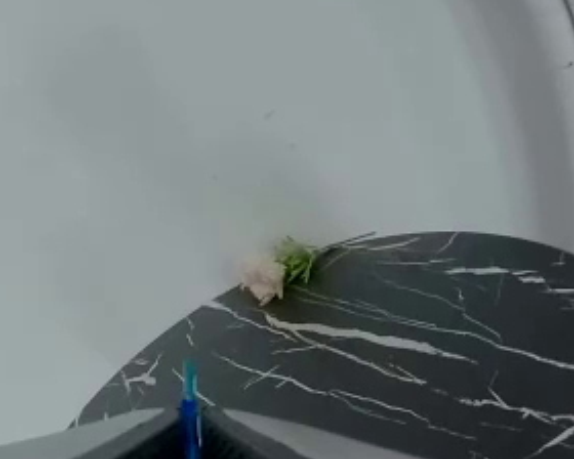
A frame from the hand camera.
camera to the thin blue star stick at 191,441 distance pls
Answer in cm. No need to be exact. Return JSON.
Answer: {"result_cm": 9}
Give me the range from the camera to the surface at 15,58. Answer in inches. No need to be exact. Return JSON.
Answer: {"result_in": 18}
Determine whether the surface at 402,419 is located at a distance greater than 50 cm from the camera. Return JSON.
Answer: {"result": false}
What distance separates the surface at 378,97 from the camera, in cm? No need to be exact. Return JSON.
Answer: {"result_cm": 70}
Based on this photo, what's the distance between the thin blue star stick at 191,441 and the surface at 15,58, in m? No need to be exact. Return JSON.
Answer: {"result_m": 0.79}
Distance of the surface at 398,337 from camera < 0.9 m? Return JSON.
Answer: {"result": true}
